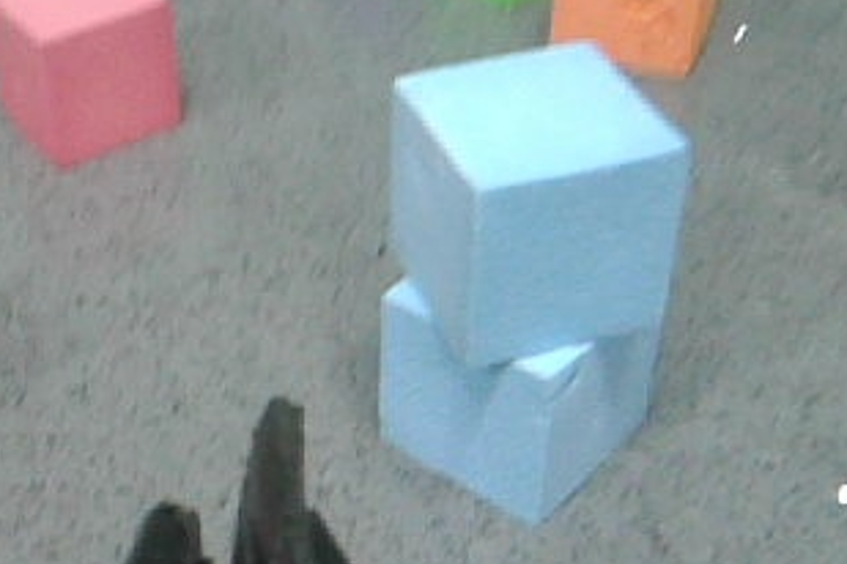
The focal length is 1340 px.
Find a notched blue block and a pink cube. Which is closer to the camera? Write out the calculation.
Notched blue block: at (541, 176), depth: about 33.3 cm
Pink cube: at (86, 58), depth: about 54.6 cm
Depths: 33.3 < 54.6
Answer: notched blue block
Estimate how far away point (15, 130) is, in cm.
59.7
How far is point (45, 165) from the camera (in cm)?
57.3
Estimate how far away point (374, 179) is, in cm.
55.3
